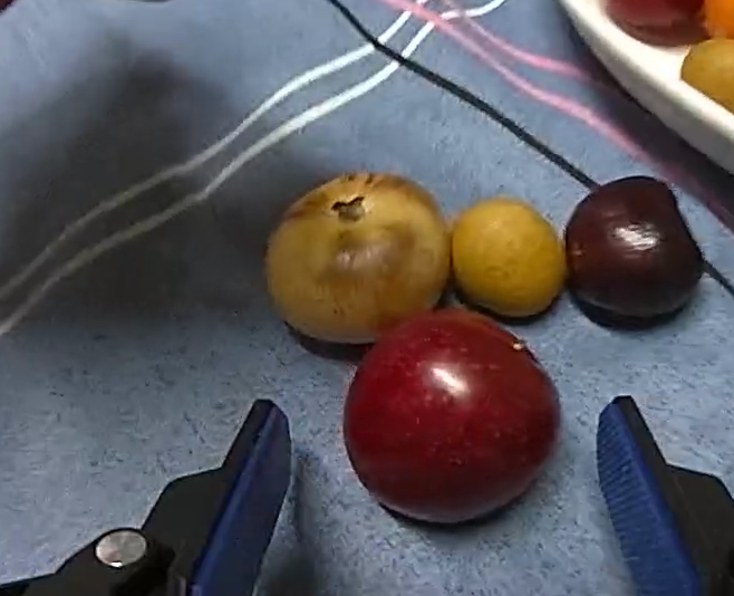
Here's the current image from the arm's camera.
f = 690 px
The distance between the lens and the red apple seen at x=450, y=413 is 109 millimetres.
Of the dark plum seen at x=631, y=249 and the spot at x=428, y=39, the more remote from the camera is the spot at x=428, y=39.
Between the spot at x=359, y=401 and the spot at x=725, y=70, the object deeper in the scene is the spot at x=725, y=70.
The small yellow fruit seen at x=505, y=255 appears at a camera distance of 144 millimetres.
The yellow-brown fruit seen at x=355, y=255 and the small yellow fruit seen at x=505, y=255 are 33 millimetres apart.
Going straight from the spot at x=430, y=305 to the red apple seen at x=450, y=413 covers 38 millimetres.
